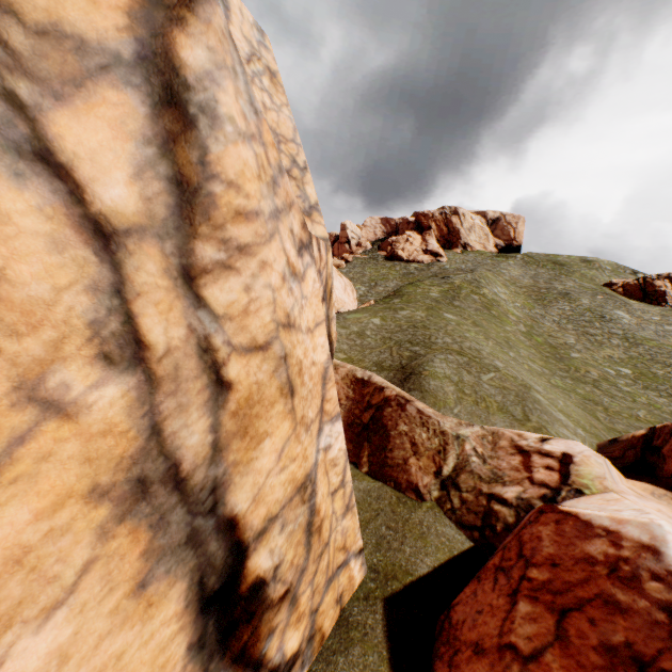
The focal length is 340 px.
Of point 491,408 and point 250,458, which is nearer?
point 250,458

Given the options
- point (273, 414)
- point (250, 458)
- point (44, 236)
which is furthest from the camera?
point (273, 414)

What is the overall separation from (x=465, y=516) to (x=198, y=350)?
32.6 feet

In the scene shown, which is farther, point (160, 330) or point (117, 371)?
point (160, 330)

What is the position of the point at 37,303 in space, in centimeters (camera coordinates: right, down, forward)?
(-212, -23, 243)

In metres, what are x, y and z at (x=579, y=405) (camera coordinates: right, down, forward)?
(14.13, 4.05, 19.76)

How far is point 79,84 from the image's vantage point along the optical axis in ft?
9.17

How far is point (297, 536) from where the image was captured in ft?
19.7

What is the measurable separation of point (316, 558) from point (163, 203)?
6754mm

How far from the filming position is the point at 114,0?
9.53ft

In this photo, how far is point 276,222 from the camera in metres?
4.98

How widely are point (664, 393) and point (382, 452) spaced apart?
2419cm

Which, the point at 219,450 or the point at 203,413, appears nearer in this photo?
the point at 203,413

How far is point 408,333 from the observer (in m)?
24.0

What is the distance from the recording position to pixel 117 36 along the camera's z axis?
2.96 metres

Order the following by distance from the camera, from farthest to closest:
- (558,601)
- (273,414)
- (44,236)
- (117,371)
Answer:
(558,601) → (273,414) → (117,371) → (44,236)

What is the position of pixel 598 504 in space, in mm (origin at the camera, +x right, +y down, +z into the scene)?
(6340, 4049, 8211)

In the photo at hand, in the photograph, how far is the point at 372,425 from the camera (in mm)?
13918

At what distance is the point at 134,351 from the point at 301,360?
3030 millimetres

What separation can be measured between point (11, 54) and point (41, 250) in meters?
1.39

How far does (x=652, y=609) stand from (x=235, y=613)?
616 cm

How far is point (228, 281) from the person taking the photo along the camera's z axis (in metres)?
4.16

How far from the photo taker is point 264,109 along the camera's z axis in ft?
25.1
